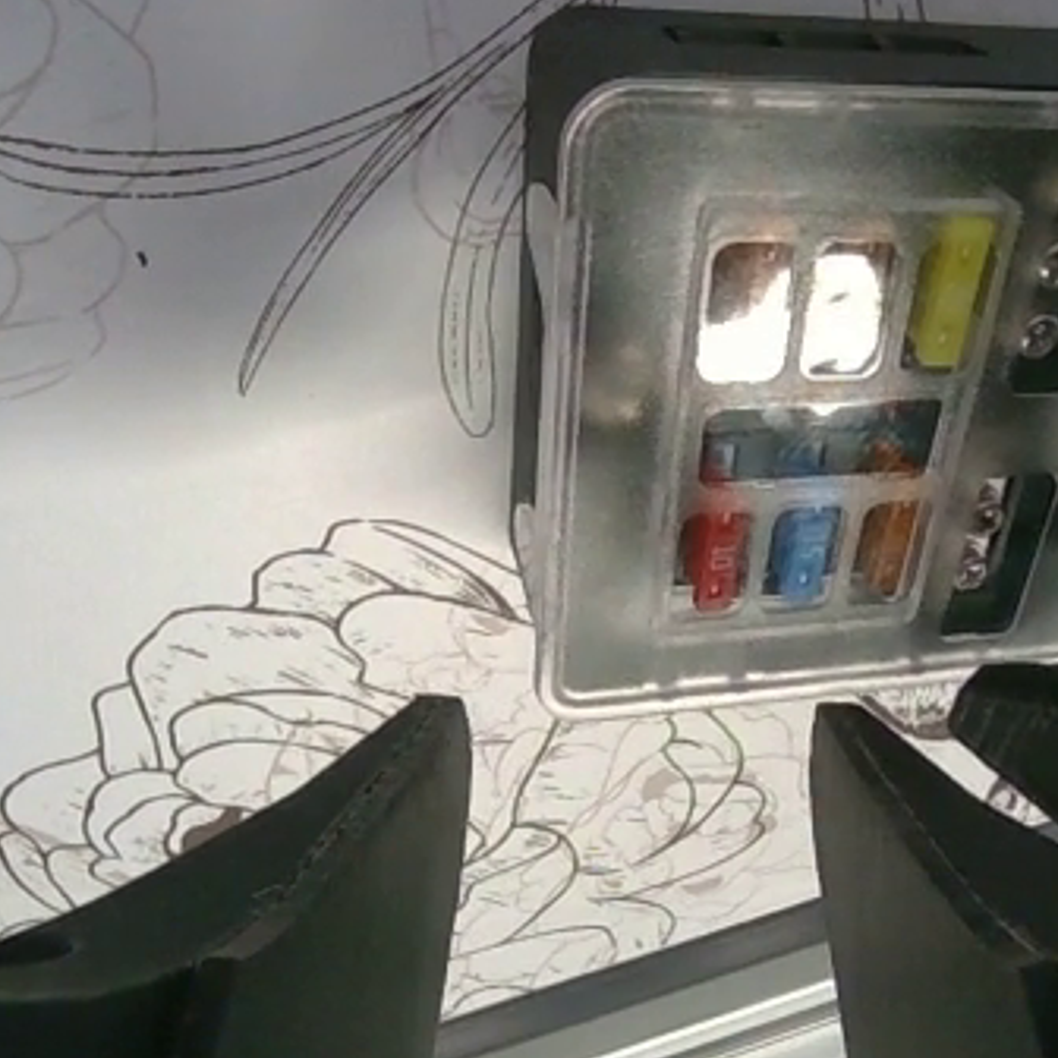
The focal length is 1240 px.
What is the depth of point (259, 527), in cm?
18.2
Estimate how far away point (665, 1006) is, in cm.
28.9
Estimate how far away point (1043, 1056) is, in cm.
6.0
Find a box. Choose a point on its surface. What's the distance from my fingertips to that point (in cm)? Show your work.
Where the fingertips would meet: at (598, 723), depth ≈ 15.0 cm
Box: at (876, 288), depth ≈ 14.5 cm
Ahead = object depth - fingertip depth = 14.5 - 15.0 = -0.5 cm
Right of the fingertips ≈ 3.3 cm
Down from the fingertips ≈ -5.2 cm
Total distance = sqrt(ahead^2 + right^2 + down^2) = sqrt((-0.5)^2 + 3.3^2 + (-5.2)^2) = 6.2 cm
